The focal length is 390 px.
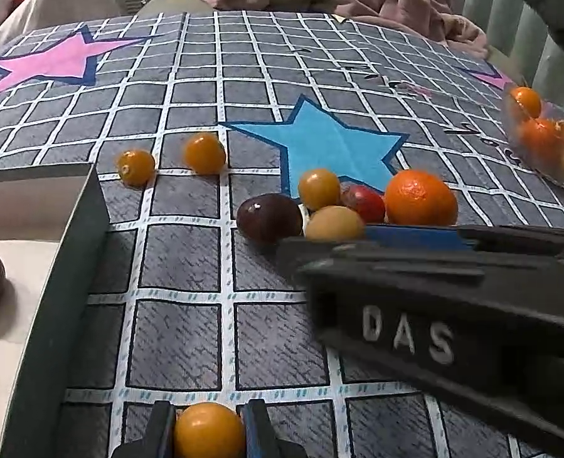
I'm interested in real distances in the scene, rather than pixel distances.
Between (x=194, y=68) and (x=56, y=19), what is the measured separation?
2.098ft

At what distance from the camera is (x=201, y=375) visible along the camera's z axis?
0.127 metres

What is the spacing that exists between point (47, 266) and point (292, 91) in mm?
231

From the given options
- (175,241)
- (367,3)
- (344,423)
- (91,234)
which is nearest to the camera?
(344,423)

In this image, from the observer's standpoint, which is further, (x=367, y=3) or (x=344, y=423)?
(x=367, y=3)

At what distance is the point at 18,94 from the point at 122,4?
623 mm

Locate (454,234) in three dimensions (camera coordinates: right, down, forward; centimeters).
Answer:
(6.6, -0.1, 13.7)

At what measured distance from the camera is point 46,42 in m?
0.411

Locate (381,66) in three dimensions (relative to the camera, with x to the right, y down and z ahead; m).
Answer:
(0.115, -0.183, 0.396)

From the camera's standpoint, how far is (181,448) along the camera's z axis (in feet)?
0.314

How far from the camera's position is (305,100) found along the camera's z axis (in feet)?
0.968

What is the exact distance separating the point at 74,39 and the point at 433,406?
534 millimetres

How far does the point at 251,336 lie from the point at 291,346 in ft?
0.052

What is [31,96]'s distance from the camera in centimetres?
28.2

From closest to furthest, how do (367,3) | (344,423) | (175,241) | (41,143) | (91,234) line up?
1. (344,423)
2. (91,234)
3. (175,241)
4. (41,143)
5. (367,3)

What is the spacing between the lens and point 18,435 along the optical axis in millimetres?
76

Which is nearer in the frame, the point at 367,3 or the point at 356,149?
the point at 356,149

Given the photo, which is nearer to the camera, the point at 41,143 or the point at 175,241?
the point at 175,241

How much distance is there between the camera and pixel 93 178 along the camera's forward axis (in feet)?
0.494

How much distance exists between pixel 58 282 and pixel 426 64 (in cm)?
48.8

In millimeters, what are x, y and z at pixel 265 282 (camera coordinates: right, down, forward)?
(-7, 22, 162)

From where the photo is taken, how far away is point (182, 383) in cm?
12.3

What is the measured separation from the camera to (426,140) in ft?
0.918
